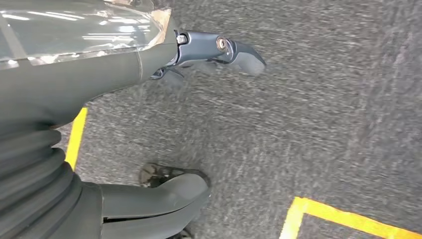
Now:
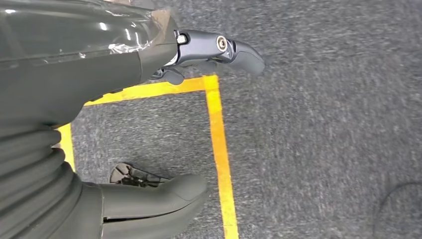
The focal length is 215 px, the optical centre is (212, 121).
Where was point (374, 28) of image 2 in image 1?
out of view
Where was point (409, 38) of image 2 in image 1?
out of view
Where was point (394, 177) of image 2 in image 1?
out of view
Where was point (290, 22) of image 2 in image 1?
out of view
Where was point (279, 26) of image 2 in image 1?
out of view
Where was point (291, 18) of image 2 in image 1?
out of view
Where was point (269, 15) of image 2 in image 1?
out of view
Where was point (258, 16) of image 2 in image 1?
out of view
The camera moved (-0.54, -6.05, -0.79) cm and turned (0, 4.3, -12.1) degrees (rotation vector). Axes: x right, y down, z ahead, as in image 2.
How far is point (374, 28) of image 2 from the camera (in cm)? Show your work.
Same point in image 1: out of view, so can't triangulate
Depth by eye ≈ 52.5 cm
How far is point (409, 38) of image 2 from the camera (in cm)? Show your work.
Same point in image 1: out of view, so can't triangulate
Depth by eye ≈ 52.1 cm
